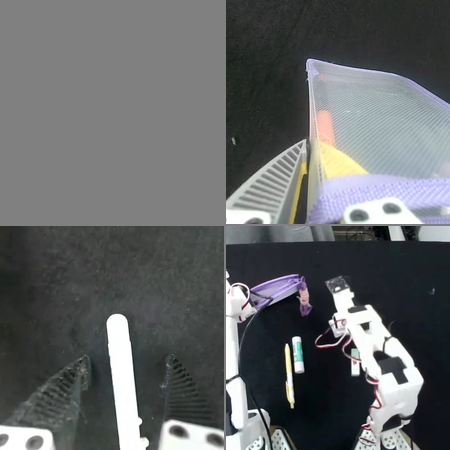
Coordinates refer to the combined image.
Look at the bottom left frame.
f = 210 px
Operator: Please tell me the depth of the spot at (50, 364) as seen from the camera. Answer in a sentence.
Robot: The z-distance from the camera to the spot at (50, 364) is 12.2 centimetres.
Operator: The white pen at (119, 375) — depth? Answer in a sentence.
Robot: The white pen at (119, 375) has a depth from the camera of 12.2 centimetres.
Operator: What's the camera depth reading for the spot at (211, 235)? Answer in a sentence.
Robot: The spot at (211, 235) sits 11.2 centimetres from the camera.
